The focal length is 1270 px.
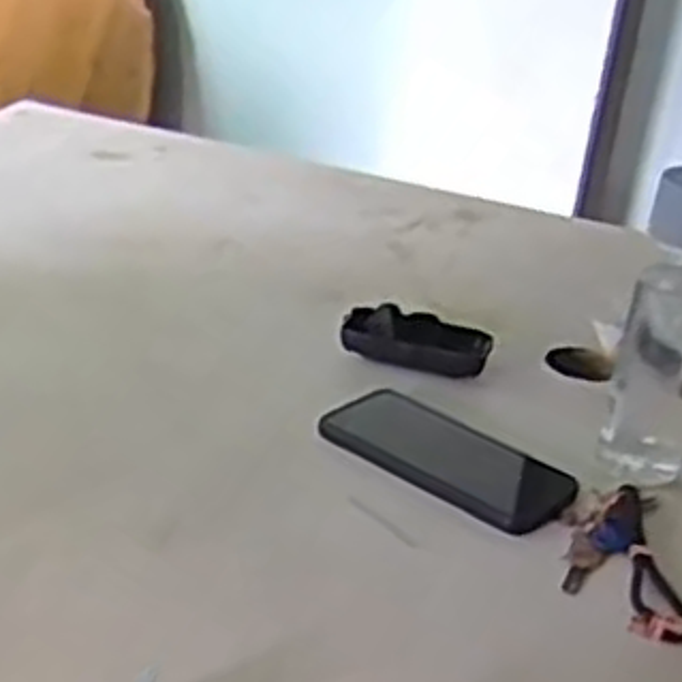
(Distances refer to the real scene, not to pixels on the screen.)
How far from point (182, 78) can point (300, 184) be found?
1.08 metres

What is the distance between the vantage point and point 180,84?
238.3 centimetres

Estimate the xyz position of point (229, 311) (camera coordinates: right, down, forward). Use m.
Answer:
(-0.093, -0.025, 1.062)

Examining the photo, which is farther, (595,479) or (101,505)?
(595,479)

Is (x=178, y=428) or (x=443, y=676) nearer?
(x=443, y=676)

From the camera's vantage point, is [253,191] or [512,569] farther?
[253,191]

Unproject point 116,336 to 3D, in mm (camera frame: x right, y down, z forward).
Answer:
(-173, -3, 981)

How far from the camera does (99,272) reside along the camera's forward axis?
41.80 inches

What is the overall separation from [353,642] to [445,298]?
52.4 cm

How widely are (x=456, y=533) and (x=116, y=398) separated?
0.26 metres

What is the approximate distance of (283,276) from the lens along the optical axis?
116.1cm

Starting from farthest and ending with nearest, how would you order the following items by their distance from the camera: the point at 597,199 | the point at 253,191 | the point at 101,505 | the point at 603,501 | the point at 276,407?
1. the point at 597,199
2. the point at 253,191
3. the point at 276,407
4. the point at 603,501
5. the point at 101,505

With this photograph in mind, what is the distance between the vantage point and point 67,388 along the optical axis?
88.0cm

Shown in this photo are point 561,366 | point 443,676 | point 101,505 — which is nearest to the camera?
point 443,676

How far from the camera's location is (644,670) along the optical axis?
685 millimetres

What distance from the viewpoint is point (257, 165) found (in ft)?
4.52

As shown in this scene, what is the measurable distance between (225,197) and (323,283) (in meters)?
0.16

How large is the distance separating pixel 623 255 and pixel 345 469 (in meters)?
0.55

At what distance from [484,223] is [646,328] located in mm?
291

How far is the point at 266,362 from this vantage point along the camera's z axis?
0.98 metres

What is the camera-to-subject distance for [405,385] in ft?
3.12

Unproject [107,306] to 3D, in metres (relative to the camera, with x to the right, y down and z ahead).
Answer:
(-0.186, -0.027, 1.018)

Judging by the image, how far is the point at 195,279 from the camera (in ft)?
3.64
